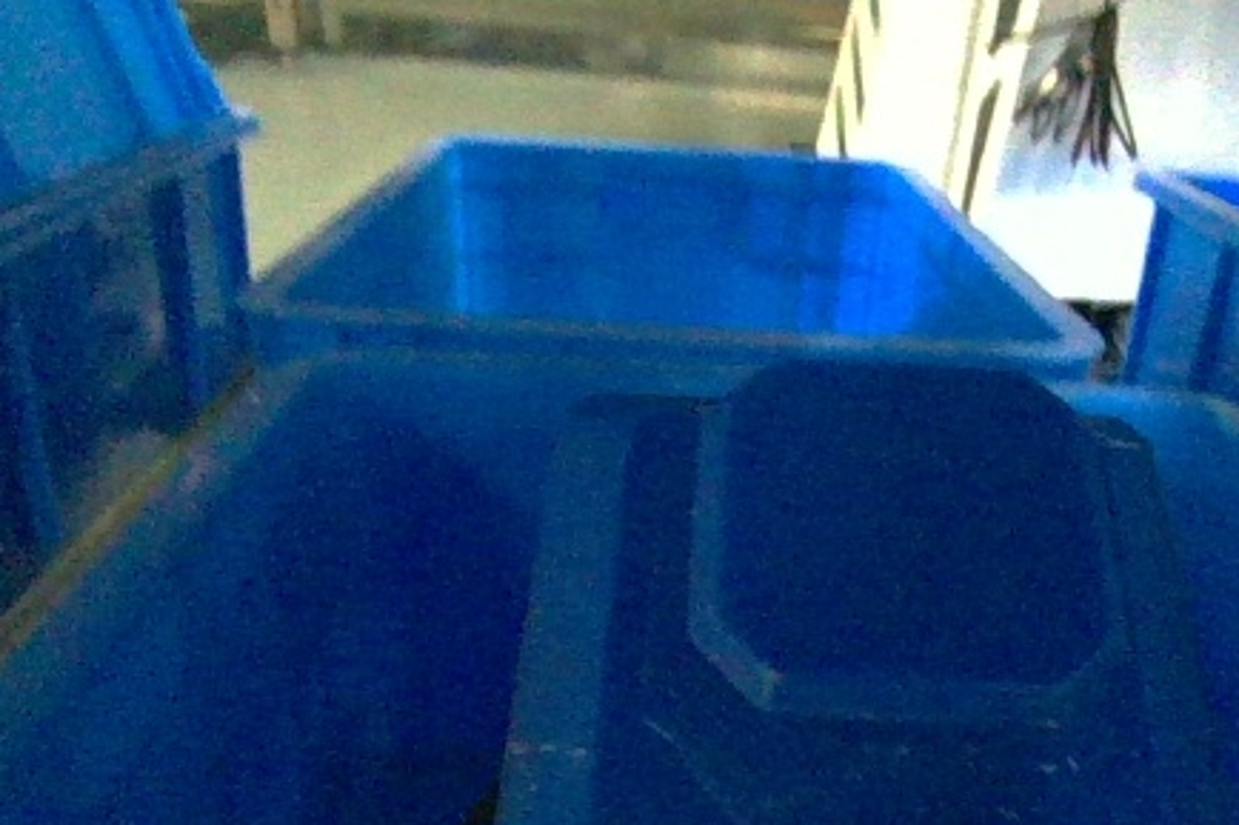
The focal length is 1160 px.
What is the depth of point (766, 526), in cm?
6.9
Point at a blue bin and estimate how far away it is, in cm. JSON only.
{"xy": [509, 246], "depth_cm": 77.5}
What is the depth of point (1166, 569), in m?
0.072
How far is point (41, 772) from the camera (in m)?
0.201
